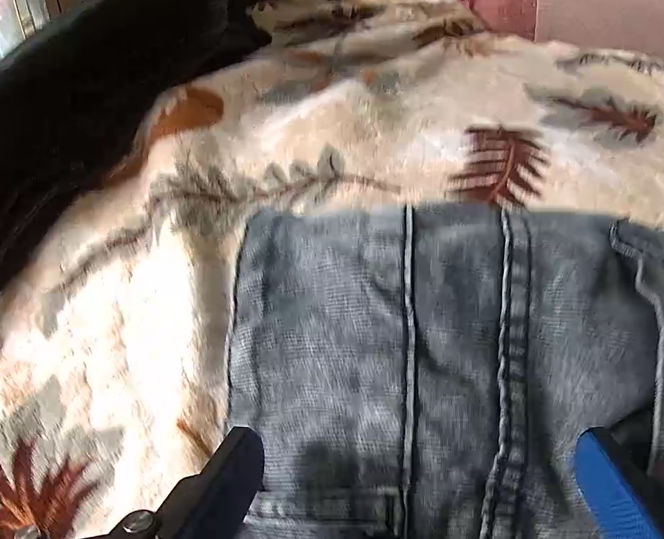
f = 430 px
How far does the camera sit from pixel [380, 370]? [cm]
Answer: That's 12.9 centimeters.
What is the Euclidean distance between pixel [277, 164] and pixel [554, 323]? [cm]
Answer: Looks like 20.4 centimeters.
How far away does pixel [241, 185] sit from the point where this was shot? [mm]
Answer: I'd say 268 millimeters.
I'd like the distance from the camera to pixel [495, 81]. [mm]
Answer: The camera is 362 millimeters from pixel [495, 81].
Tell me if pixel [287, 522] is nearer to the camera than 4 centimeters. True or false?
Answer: false
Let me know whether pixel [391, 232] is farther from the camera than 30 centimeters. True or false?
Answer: false
